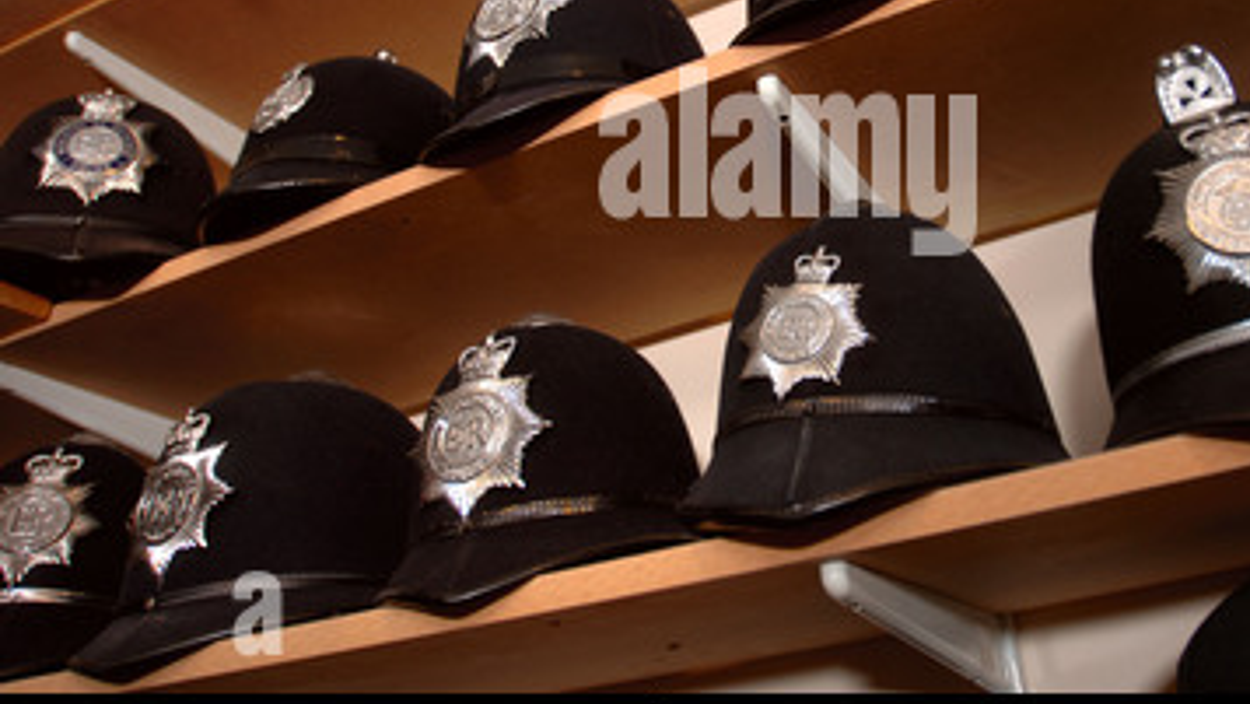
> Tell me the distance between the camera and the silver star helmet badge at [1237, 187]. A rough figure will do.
Roughly 102 centimeters from the viewpoint.
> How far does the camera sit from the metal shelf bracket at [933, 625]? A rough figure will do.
Estimated at 108 centimeters.
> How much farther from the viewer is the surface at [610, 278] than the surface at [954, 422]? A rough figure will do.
Close to 38 centimeters.
